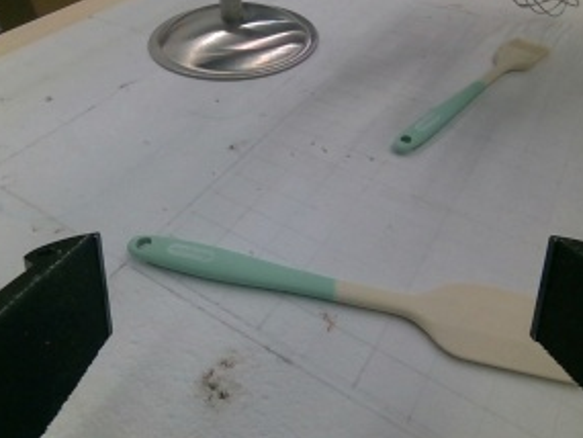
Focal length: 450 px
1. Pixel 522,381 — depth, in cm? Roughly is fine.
18 cm.
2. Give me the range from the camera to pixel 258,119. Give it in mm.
That's 310 mm.
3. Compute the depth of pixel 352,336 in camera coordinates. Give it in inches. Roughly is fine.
Depth: 8 in.
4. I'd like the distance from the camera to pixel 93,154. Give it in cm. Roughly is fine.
Its depth is about 28 cm.
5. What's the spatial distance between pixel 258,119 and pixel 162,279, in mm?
143 mm
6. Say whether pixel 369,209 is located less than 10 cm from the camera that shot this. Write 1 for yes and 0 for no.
0
